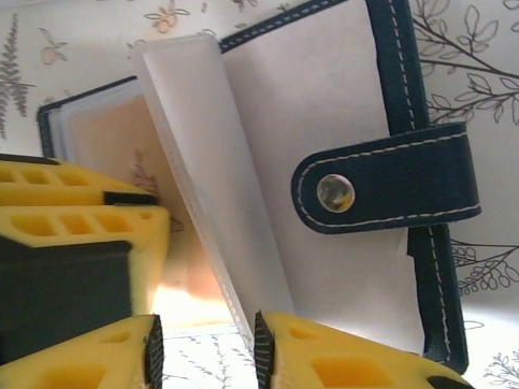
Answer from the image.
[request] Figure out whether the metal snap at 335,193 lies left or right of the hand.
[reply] right
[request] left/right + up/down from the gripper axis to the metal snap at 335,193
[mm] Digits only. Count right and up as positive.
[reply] 31, 23
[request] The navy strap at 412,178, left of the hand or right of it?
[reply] right
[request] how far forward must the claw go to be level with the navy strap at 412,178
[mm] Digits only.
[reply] 17
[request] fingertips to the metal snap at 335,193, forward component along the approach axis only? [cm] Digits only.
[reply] 2.2
